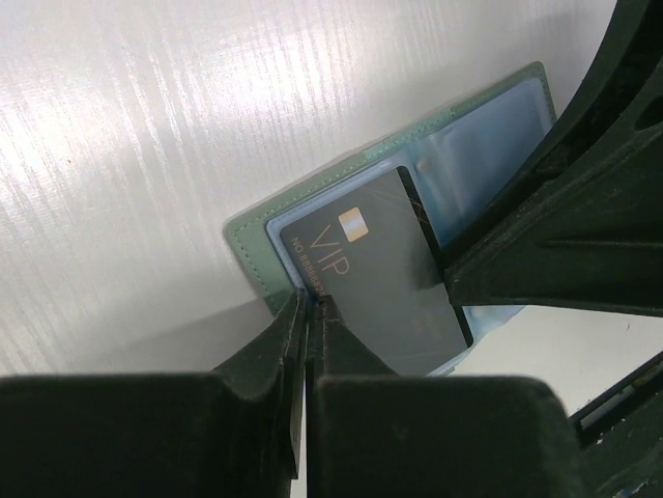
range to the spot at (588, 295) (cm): 14
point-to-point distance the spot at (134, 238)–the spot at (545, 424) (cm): 13
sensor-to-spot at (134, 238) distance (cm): 13
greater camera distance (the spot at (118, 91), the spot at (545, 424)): spot at (118, 91)
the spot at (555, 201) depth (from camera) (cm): 13
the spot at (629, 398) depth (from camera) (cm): 28
